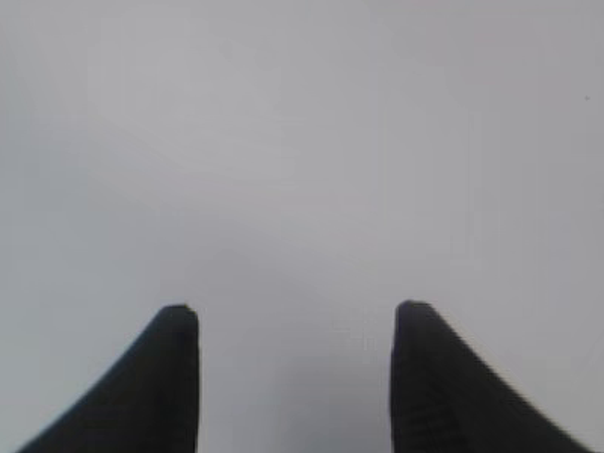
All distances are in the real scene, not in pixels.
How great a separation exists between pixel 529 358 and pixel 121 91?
0.251 metres

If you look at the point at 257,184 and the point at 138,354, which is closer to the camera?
the point at 138,354

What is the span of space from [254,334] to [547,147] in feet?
0.591

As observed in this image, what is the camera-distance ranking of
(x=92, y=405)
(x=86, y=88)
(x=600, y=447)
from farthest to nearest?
(x=600, y=447) → (x=86, y=88) → (x=92, y=405)

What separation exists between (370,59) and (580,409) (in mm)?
211

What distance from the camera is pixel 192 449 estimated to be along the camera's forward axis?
11.6 centimetres

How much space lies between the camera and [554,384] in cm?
39.9

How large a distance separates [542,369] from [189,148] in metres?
0.215

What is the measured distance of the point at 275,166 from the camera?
0.380 meters

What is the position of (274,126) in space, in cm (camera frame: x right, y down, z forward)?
(-1.4, -5.2, 37.9)

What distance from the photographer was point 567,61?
388 millimetres

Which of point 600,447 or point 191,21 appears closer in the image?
point 191,21

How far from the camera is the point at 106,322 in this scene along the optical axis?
0.380 meters

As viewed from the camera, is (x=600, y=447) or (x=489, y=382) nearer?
(x=489, y=382)

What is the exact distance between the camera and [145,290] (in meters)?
0.380

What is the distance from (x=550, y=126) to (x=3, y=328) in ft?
0.977

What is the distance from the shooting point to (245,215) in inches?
15.00

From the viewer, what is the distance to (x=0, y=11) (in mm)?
365

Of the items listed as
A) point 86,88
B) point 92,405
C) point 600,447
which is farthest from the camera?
point 600,447

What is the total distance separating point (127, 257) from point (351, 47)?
15.7cm

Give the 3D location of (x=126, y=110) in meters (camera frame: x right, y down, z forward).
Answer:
(-0.090, -0.059, 0.373)

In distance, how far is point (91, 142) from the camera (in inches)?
14.67

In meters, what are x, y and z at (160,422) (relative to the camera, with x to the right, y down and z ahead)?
(-0.017, 0.024, 0.093)
